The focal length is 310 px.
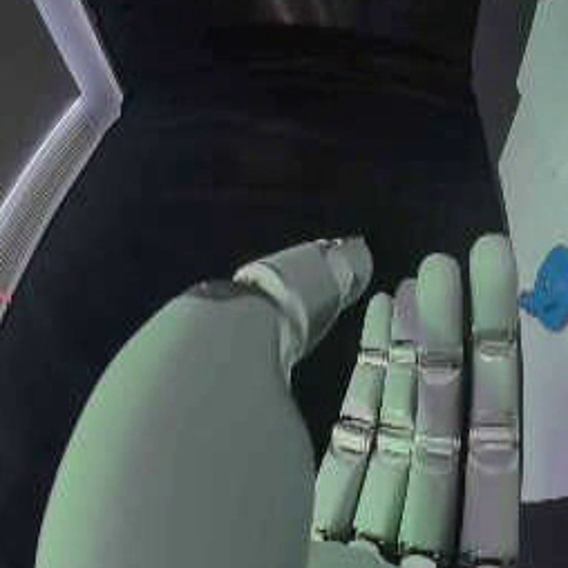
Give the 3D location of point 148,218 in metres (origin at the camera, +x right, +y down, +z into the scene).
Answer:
(-0.527, -0.222, 1.120)

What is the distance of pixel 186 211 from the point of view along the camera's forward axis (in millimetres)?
1069

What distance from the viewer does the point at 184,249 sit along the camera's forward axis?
0.986 m

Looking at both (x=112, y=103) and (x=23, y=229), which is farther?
(x=112, y=103)

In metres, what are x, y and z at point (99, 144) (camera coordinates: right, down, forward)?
(-1.147, -0.756, 1.668)

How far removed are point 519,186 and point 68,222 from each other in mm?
1762

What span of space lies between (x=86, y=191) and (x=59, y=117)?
0.583 m

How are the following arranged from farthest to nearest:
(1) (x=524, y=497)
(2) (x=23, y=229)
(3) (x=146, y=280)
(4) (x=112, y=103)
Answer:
(4) (x=112, y=103)
(2) (x=23, y=229)
(3) (x=146, y=280)
(1) (x=524, y=497)

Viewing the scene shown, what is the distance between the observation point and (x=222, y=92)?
140.4 cm

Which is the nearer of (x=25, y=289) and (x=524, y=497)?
(x=524, y=497)

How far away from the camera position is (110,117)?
1.776 metres

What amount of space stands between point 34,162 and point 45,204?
0.233 metres

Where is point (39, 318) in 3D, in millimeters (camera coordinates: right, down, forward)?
(-1086, 71, 1079)

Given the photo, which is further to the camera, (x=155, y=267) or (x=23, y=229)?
(x=23, y=229)

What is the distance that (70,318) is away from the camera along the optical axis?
1010mm

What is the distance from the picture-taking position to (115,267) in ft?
3.459

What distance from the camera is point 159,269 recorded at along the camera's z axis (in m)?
0.972

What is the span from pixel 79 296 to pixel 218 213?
0.628m

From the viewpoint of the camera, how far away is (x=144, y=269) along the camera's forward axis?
3.279 feet

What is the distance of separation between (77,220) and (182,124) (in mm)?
647

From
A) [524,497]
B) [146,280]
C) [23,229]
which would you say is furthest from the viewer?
[23,229]

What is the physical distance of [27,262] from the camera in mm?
1349

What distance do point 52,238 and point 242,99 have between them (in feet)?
3.691
